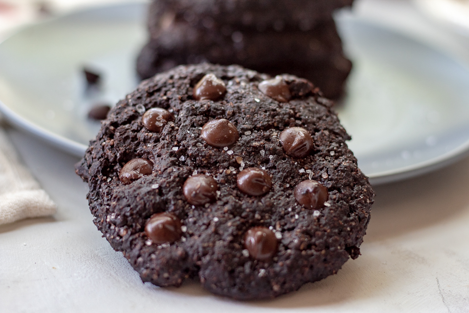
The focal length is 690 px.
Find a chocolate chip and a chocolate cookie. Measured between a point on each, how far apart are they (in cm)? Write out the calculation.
Chocolate chip: pixel (163, 228), depth ≈ 18.2 cm
Chocolate cookie: pixel (226, 181), depth ≈ 19.1 cm
Difference across the image ≈ 2.0 cm
Depth difference = 19.1 - 18.2 = 0.9 cm
Straight-line distance = √(difference across the image² + depth difference²) = √(2.0² + 0.9²) = 2.2 cm
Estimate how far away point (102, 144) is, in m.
0.202
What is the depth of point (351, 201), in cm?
19.3
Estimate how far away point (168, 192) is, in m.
0.188
